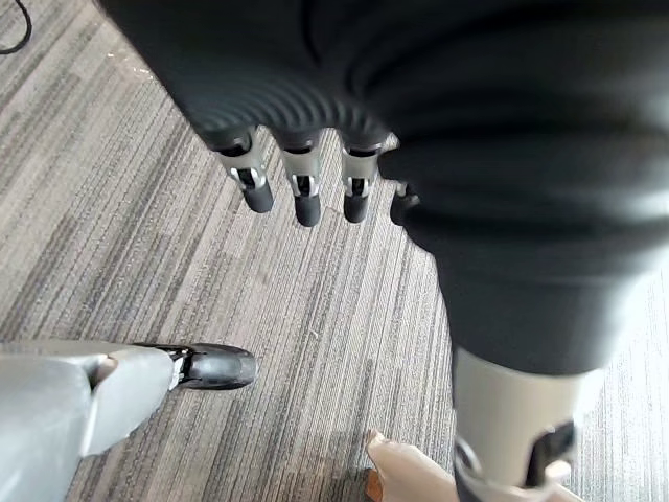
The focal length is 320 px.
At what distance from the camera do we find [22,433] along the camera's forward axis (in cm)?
12.2

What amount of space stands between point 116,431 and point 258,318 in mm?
331

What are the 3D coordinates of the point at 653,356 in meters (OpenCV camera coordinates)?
(1.041, 0.318, 1.045)

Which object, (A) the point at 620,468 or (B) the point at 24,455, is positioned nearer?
(B) the point at 24,455

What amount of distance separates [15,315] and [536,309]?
0.59m

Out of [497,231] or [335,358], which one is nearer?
[497,231]

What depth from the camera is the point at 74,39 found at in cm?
52.9

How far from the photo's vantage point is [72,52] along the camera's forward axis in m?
0.52

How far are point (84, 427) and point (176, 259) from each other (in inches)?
14.84

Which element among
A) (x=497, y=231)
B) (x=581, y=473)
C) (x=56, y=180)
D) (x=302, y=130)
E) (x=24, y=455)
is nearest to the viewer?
(x=497, y=231)

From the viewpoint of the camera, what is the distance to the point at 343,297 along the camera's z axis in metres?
0.61

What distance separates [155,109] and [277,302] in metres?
0.40

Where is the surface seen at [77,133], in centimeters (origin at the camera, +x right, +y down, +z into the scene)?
(-42.1, -20.2, 49.6)

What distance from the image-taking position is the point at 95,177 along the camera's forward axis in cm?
49.0

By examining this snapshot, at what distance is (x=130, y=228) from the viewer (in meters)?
0.49

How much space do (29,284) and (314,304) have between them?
40.7cm

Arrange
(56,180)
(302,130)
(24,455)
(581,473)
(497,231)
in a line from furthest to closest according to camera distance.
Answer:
(581,473) > (56,180) > (24,455) > (302,130) > (497,231)

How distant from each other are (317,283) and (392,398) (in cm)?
26.2

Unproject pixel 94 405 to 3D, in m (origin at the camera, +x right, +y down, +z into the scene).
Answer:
(-0.140, 0.081, 0.176)

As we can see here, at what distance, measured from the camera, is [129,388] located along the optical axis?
0.22 metres

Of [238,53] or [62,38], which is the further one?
[62,38]

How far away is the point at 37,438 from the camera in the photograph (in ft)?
0.42

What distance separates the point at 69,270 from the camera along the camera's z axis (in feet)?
1.47
